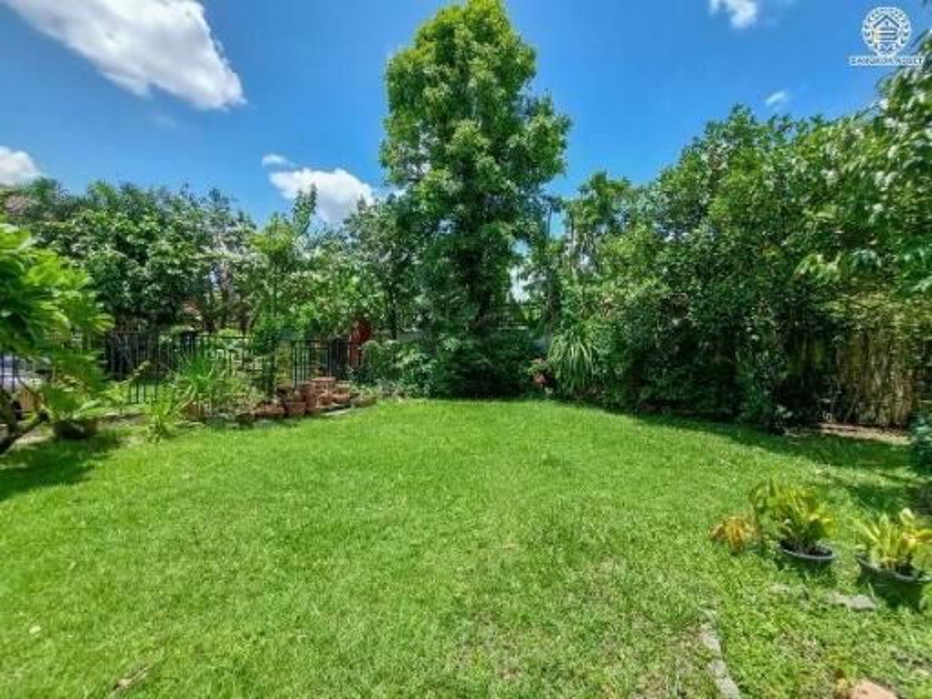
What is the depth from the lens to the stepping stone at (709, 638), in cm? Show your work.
Opposite edges: (704, 624), (717, 656)
True size across the view ≈ 16.7 cm
Size in pixels = √((717 - 704)² + (656 - 624)²) = 35 px
Focal length ≈ 460 px
Depth = focal length · true size / size in pixels = 460 · 16.7 / 35 = 219.5 cm
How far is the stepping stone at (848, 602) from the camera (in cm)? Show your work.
Opposite edges: (827, 599), (876, 604)
True size across the view ≈ 26.6 cm
Size in pixels = √((876 - 827)² + (604 - 599)²) = 49 px
Depth = focal length · true size / size in pixels = 460 · 26.6 / 49 = 249.7 cm
